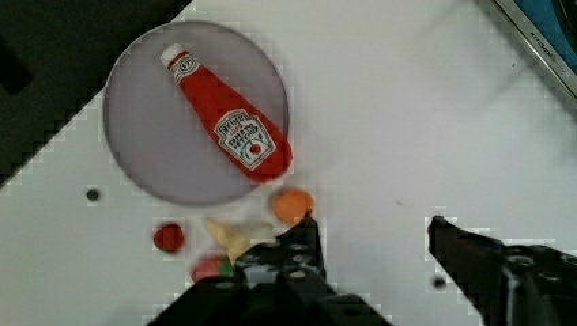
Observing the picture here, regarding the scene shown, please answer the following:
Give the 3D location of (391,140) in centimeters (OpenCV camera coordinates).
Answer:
(13.1, -2.4, 56.9)

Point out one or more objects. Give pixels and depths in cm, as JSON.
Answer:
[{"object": "round grey-lilac plate", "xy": [149, 136], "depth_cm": 54.3}, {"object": "red ketchup bottle", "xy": [227, 116], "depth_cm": 49.9}]

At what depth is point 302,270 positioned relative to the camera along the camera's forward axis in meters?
0.111

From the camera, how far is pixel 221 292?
3.89 inches

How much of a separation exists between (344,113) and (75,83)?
1064mm

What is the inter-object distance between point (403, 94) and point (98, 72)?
1.068 metres

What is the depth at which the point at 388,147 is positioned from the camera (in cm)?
56.8

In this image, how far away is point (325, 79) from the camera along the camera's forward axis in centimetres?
56.3

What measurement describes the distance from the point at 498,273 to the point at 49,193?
0.567 meters

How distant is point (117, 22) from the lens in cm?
129.4

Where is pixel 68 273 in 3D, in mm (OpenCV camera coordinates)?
(-296, 152, 553)

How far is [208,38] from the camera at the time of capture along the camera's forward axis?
21.44 inches

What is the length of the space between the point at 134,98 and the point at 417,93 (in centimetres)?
37.2

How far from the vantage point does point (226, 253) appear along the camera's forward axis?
22.00 inches

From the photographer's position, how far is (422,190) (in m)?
0.569
